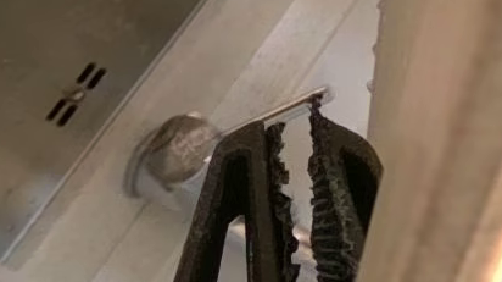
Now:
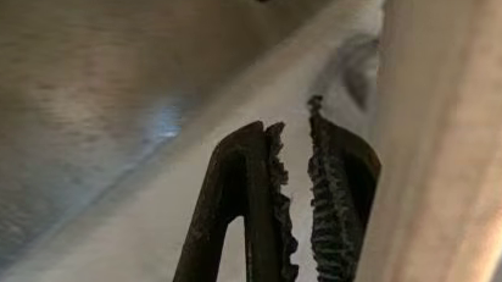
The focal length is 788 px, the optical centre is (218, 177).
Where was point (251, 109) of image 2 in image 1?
[71, 217]
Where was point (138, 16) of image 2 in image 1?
out of view
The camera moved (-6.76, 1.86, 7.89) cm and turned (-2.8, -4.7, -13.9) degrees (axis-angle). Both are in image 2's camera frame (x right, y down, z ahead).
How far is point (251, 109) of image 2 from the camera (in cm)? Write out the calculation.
Same point in image 1: (71, 217)
Lens distortion: small
With the camera's turn undone = (71, 217) rotated by (2.8, 4.7, 13.9) degrees = (136, 150)
Parallax in x = 136 - 251 = -115 px
Pixels from centre = 136 - 218 = -82 px
Depth = (focal length × move right - pixels from centre × move ahead) / parallax = (788 × (-6.76) - (-82) × 7.89) / (-115) = (-5326.88 - (-646.98)) / (-115) = -4679.9 / (-115) = 40.7 cm
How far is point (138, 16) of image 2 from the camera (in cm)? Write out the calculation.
Same point in image 1: out of view, so can't triangulate
Estimated depth ≈ 42.3 cm
